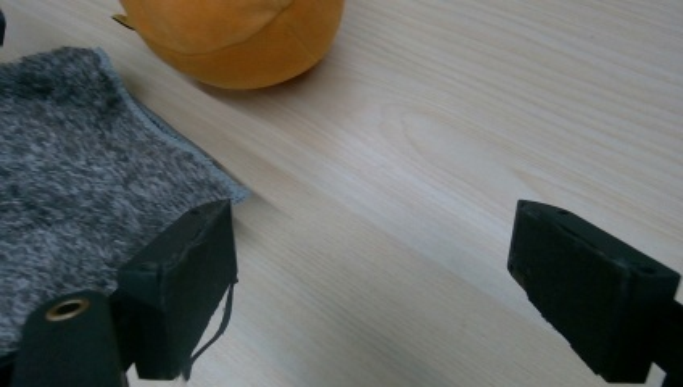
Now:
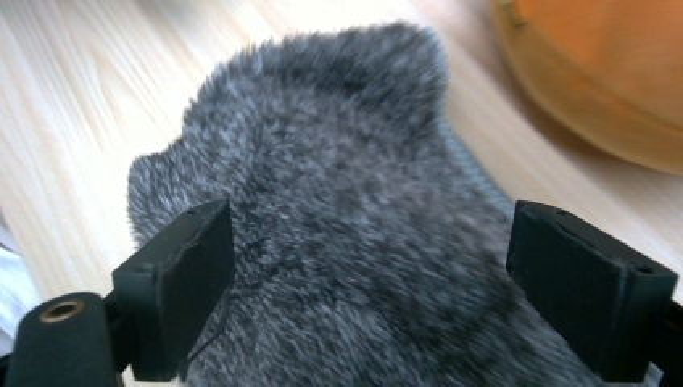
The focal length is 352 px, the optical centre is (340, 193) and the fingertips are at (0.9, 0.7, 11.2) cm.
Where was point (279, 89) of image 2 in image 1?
out of view
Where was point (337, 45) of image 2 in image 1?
[19, 66]
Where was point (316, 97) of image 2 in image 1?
[15, 103]
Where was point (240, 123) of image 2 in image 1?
out of view
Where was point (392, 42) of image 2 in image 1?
[60, 57]
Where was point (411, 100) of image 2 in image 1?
[90, 91]
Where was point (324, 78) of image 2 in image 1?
[19, 89]
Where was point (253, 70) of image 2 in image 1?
out of view
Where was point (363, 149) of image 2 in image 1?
[61, 128]
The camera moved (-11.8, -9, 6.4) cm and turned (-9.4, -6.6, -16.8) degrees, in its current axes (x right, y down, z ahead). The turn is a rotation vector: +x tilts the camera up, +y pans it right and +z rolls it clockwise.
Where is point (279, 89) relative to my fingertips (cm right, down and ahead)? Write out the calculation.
Match in image 1: out of view, so can't triangulate
Depth by eye ≈ 12.1 cm
Right of the camera = (x − centre x) × depth / focal length = (279 − 340) × 12.1 / 352 = -2.1 cm
Down from the camera = (y − centre y) × depth / focal length = (89 − 193) × 12.1 / 352 = -3.6 cm
Offset = (right, down, depth) − fingertips = (-2.1, -3.6, 12.1) − (0.9, 0.7, 11.2) = (-3.0, -4.3, 0.9) cm
Between the fingers? no
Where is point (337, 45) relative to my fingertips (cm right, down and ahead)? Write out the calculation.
Match in image 1: (19, 66)
Lens distortion: small
With the camera's turn undone = (19, 66) rotated by (9.4, 6.6, 16.8) degrees = (118, -73)
Disparity in x = 118 − 337 = -219 px
Pixels from centre = 118 − 340 = -222 px
Depth = (focal length × move right − pixels from centre × move ahead) / disparity = (352 × (-11.8) − (-222) × 6.4) / (-219) = (-4153.6 − (-1420.8)) / (-219) = -2732.8 / (-219) = 12.5 cm
Right of the camera = (x − centre x) × depth / focal length = (337 − 340) × 12.5 / 352 = -0.1 cm
Down from the camera = (y − centre y) × depth / focal length = (45 − 193) × 12.5 / 352 = -5.3 cm
Offset = (right, down, depth) − fingertips = (-0.1, -5.3, 12.5) − (0.9, 0.7, 11.2) = (-1.0, -6.0, 1.3) cm
Between the fingers? no
